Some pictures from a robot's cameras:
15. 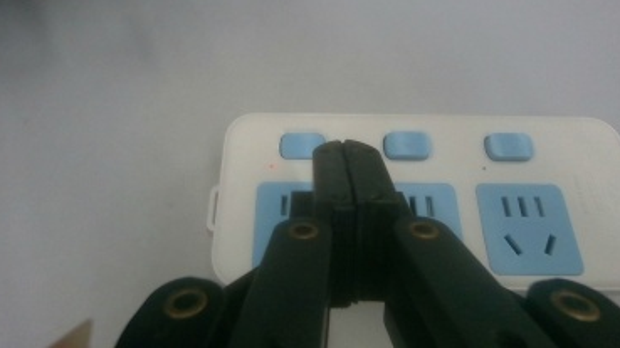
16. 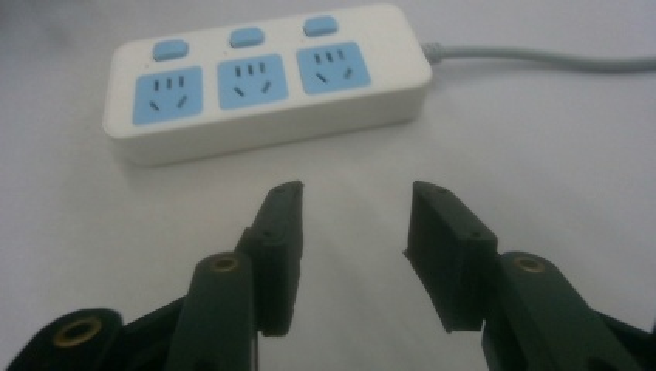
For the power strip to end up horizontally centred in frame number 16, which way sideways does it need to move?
right
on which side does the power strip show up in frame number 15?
right
